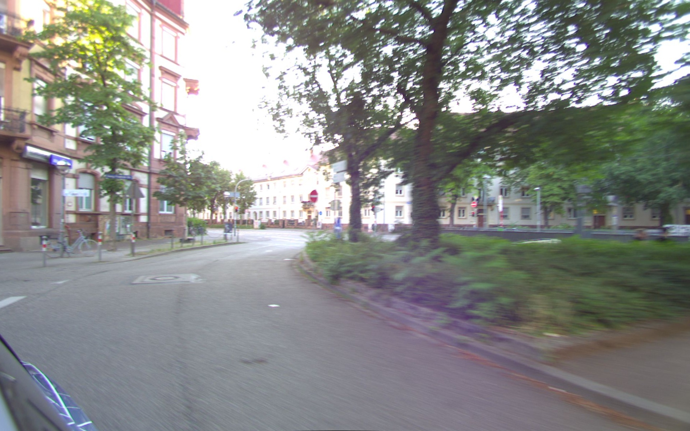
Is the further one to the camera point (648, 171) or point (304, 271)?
point (648, 171)

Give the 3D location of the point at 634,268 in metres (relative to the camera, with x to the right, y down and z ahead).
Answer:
(5.07, 0.91, 6.16)

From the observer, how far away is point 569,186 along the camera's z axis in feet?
120

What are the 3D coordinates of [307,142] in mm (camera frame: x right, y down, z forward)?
(-1188, -2599, 13304)

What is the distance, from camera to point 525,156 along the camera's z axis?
32.3 feet

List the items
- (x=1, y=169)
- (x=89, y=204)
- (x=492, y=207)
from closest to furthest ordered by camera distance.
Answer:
(x=1, y=169) → (x=89, y=204) → (x=492, y=207)

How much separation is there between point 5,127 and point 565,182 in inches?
1627

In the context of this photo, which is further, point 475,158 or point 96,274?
point 96,274

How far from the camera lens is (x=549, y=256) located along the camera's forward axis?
6955 mm

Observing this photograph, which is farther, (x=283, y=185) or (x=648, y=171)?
(x=283, y=185)

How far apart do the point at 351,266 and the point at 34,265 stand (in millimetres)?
10677

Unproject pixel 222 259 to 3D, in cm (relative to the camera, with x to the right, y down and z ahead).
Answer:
(-459, 173, 1405)

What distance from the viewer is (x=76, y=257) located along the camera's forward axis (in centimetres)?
1373

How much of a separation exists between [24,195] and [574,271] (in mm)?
19734

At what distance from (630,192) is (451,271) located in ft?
128

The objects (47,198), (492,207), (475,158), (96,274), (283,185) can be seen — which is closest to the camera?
(475,158)

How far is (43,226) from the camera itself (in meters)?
16.9

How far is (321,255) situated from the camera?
1055cm

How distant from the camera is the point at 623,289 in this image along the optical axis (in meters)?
4.88

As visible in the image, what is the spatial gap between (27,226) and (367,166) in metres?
14.7

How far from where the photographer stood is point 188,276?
381 inches

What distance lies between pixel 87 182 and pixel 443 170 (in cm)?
1968

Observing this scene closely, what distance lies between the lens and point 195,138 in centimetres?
2921
